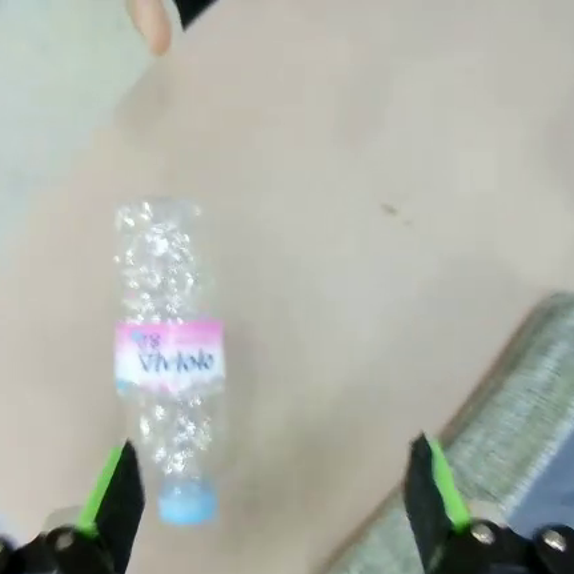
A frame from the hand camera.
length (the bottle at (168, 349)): 17.5 cm
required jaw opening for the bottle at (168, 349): 5.4 cm
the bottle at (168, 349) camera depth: 22.7 cm
